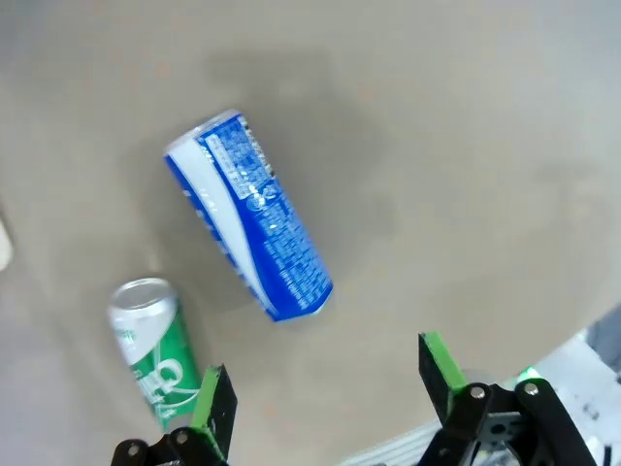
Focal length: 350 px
**Question:** Can you tell how far the blue can at (257, 218) is from the camera? (Unit: centimetres) Format: JSON
**Answer:** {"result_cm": 19.1}

**Question:** which one closer to camera, pixel (124, 273) or pixel (86, 90)? Format: JSON
**Answer:** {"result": "pixel (86, 90)"}

**Question:** The blue can at (257, 218) is how far from the green can at (156, 354)? (Unit: centimetres) Format: JSON
**Answer:** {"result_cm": 11.2}

**Question:** I want to know how far pixel (230, 112) is from the camera. (Unit: centimetres) Format: JSON
**Answer:** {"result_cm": 20.3}

**Question:** Estimate the distance from the camera to the green can at (156, 354). (Unit: centimetres) Format: JSON
**Answer:** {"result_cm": 20.6}

**Question:** Which is nearest the camera out of pixel (237, 168) and pixel (364, 130)? Format: JSON
**Answer:** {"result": "pixel (237, 168)"}

**Question:** depth from camera for pixel (71, 425)
(Unit: centimetres) Format: JSON
**Answer:** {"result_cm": 26.4}

**Question:** How far does the camera sit from pixel (336, 367)? (Unit: centimetres) Format: JSON
**Answer:** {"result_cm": 30.4}

